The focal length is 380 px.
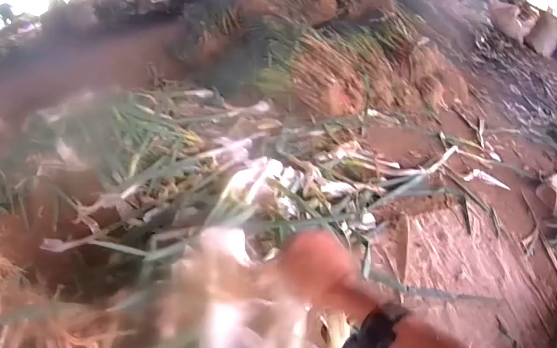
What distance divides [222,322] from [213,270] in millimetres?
428

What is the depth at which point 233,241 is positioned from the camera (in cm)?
80.0

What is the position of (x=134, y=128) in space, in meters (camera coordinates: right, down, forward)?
(-0.663, -0.234, 1.681)

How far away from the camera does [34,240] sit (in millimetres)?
1273

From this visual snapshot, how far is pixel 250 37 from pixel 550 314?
2122mm

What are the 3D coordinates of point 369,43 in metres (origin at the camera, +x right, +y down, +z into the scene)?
(0.577, -0.804, 2.157)

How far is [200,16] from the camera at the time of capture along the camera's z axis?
2617mm

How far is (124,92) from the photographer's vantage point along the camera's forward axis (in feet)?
6.072

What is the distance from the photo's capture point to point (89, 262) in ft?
3.730

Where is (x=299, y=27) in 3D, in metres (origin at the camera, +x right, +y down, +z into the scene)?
(0.163, -0.861, 2.093)

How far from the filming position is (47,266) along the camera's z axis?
1155 mm

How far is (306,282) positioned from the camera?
1.249 feet

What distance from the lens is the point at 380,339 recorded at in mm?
320

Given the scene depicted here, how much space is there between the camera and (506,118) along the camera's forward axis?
1847 millimetres
